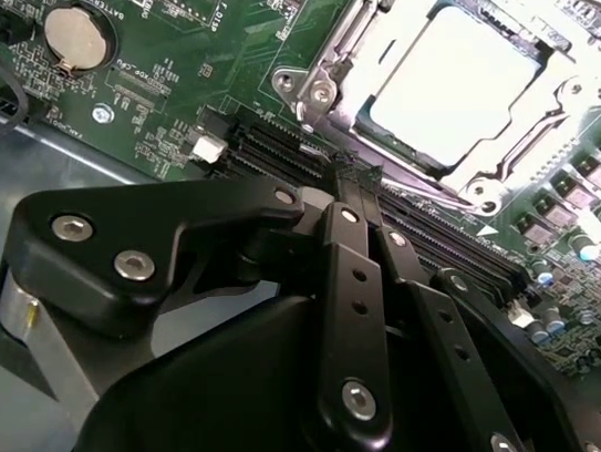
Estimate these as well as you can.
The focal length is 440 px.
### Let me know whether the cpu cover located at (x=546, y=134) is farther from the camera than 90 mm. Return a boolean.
true

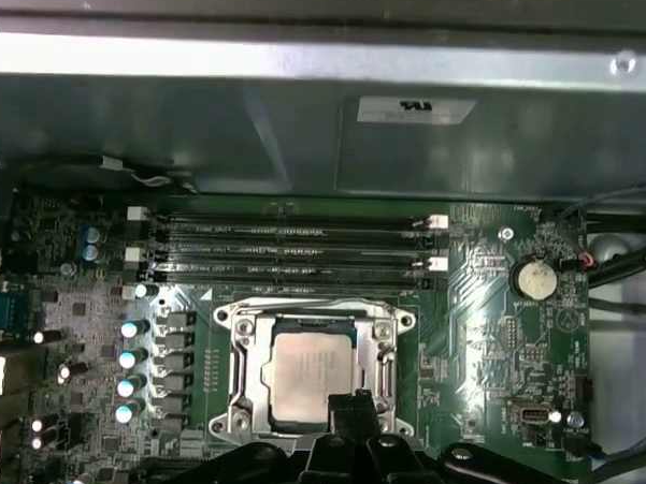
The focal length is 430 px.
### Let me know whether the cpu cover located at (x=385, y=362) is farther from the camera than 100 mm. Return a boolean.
true

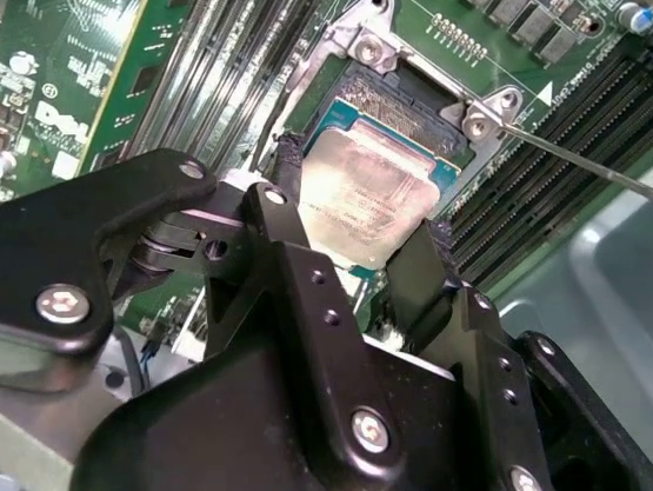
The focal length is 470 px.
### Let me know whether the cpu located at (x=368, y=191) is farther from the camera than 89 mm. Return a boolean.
true

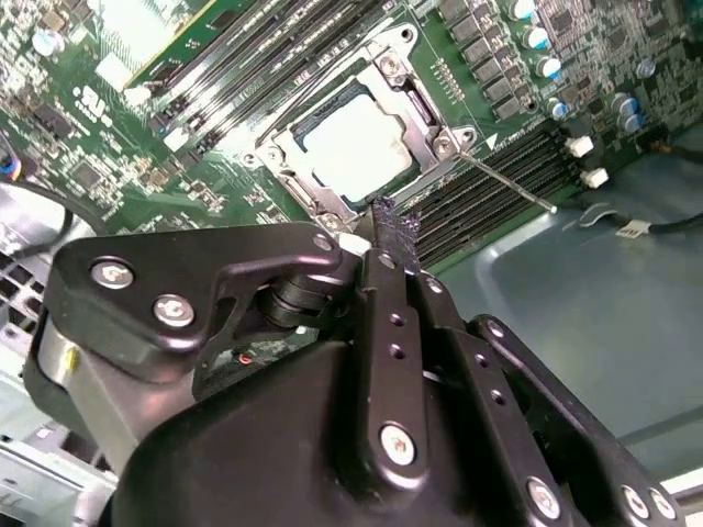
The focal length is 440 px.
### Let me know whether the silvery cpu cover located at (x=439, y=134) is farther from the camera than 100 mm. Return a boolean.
true

